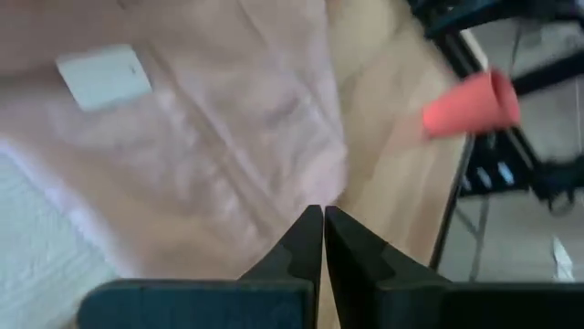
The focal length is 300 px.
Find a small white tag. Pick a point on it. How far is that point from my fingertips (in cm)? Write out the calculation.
Where the fingertips would meet: pixel (321, 219), depth ≈ 11.0 cm
Small white tag: pixel (104, 74), depth ≈ 22.1 cm
Forward = object depth − fingertip depth = 22.1 − 11.0 = 11.1 cm
Right of the fingertips ≈ -15.3 cm
Down from the fingertips ≈ -8.9 cm
Distance = √(forward² + right² + down²) = √(11.1² + (-15.3)² + (-8.9)²) = 20.9 cm
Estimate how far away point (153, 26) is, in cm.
25.2
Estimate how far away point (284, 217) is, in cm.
28.0
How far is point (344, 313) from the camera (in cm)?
7.9
